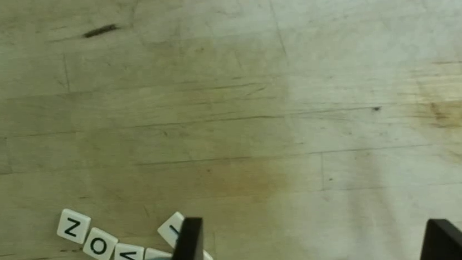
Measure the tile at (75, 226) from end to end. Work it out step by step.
Actual span ~ 1.9 cm
Opposite edges: (59, 221), (87, 230)
Span in pixels = sqrt((87 - 59)**2 + (230 - 221)**2) = 29 px
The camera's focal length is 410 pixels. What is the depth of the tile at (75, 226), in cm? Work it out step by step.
Depth = focal length * actual span / span in pixels = 410 * 1.9 / 29 = 26.9 cm
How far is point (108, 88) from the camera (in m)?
0.246
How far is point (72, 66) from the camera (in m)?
0.246
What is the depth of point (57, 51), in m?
0.246
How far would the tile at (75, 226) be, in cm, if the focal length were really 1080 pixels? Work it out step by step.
Depth = focal length * actual span / span in pixels = 1080 * 1.9 / 29 = 70.8 cm
